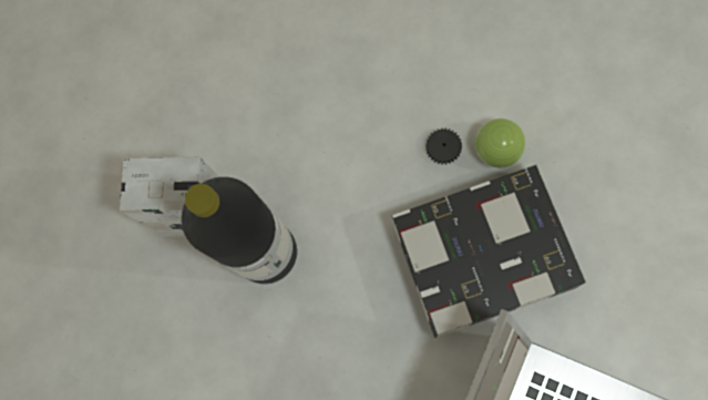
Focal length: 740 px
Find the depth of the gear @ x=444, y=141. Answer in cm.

101.7 centimetres

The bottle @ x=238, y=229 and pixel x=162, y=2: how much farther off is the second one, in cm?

36.0 centimetres

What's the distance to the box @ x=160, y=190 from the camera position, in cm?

87.7 centimetres

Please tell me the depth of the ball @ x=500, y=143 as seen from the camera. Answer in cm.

95.6 centimetres

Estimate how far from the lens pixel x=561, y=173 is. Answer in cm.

100.5 centimetres

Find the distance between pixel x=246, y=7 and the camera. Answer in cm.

110.8 centimetres

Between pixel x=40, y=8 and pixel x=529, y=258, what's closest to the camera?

pixel x=529, y=258

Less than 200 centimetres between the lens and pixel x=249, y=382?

yes

